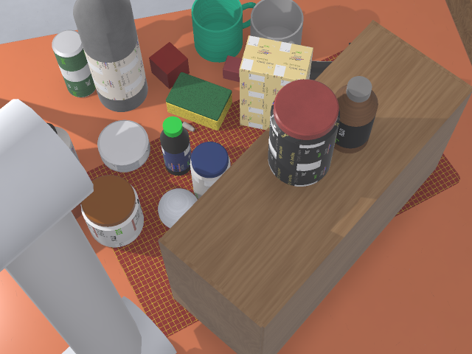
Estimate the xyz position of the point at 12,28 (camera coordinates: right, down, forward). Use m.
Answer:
(-0.492, -0.327, 1.811)

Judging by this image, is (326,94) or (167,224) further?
(167,224)

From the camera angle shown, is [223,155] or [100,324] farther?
[223,155]

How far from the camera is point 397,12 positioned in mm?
1514

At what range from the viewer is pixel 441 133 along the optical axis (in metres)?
1.171

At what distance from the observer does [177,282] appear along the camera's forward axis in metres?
1.168

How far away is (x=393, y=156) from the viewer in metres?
1.105

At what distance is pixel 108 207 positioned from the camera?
1246 mm

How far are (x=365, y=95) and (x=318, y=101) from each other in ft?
0.209

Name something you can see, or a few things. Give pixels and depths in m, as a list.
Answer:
- bottle (355,114): 1.023 m
- jar (207,166): 1.254 m

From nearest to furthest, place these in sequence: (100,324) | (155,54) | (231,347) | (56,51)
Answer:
(100,324) < (231,347) < (56,51) < (155,54)

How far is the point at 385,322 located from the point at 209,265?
1.191ft

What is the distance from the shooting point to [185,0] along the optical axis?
73.05 inches

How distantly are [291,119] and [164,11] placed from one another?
0.985m

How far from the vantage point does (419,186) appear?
1355 millimetres

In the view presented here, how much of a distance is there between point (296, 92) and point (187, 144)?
1.171 feet

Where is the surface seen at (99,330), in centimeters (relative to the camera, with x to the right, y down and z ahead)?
(-15.7, 17.6, 94.5)

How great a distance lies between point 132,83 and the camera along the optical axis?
136.4 centimetres
